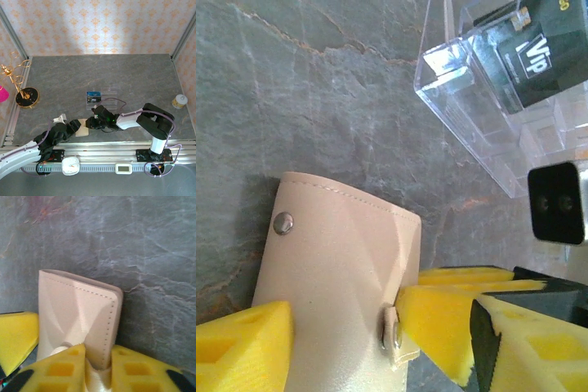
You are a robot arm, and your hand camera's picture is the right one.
In the wrist view, the vertical jog that puts the tool tip in line with the dark card marked Vip @ column 545, row 57 is 64 millimeters up.
The TCP must translate sideways to align with the card holder @ column 336, row 269, by 15 millimeters to the left.
Horizontally, the dark card marked Vip @ column 545, row 57 is offset from the gripper to the right.
The forward offset of the card holder @ column 336, row 269 from the gripper's fingertips along the gripper's pointing direction is 11 millimeters.
The along-axis distance from the fingertips to the dark card marked Vip @ column 545, row 57 works out to 142 millimeters.
In the tool frame, the up-or-down offset from the tool line to the card holder @ column 336, row 269 is 8 millimeters up.
